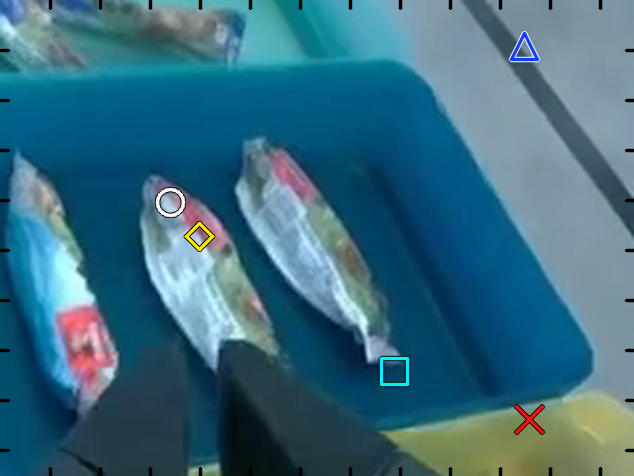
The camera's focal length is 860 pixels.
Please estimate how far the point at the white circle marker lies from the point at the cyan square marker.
140 mm
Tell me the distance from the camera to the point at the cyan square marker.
443 mm
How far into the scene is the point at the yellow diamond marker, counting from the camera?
406 mm
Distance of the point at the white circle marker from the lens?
411 mm
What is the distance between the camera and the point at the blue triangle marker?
2479 mm
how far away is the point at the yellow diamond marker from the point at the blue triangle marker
2217 mm
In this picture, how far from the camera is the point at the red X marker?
387 mm
